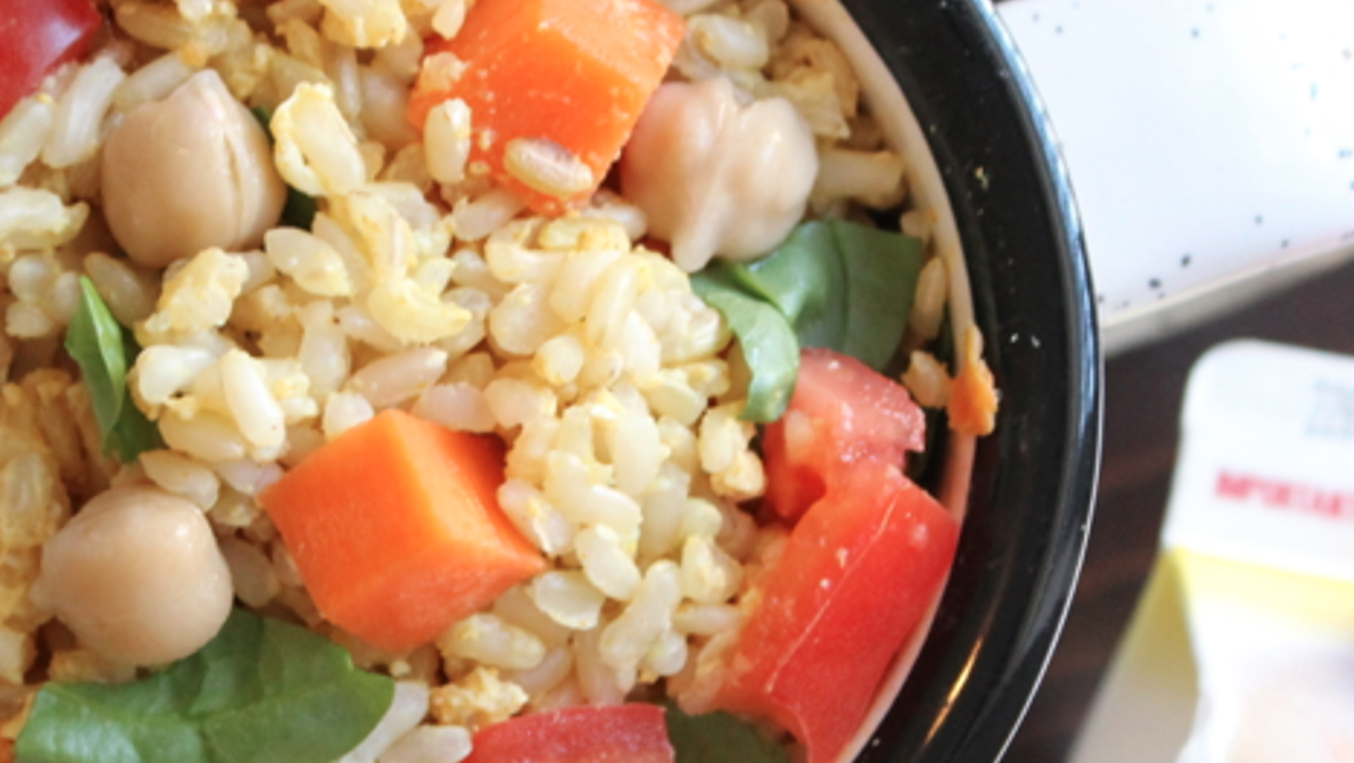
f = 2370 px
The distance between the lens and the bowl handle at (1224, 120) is 18.5 cm.
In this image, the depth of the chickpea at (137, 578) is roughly 16.2 cm.
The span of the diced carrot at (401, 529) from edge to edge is 2.1 cm.
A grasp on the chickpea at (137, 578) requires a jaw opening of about 1.4 cm.
